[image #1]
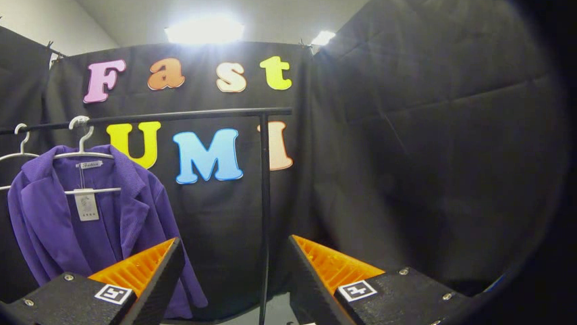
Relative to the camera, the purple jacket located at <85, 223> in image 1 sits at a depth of 32 centimetres.
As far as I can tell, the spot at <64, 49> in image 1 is 89 centimetres from the camera.
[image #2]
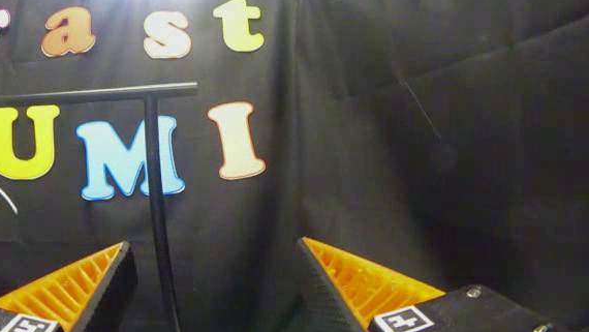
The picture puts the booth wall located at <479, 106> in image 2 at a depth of 54 centimetres.
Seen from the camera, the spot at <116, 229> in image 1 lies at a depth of 38 centimetres.
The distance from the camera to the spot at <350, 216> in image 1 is 99 centimetres.
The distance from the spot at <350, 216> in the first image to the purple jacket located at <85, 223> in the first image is 102 centimetres.
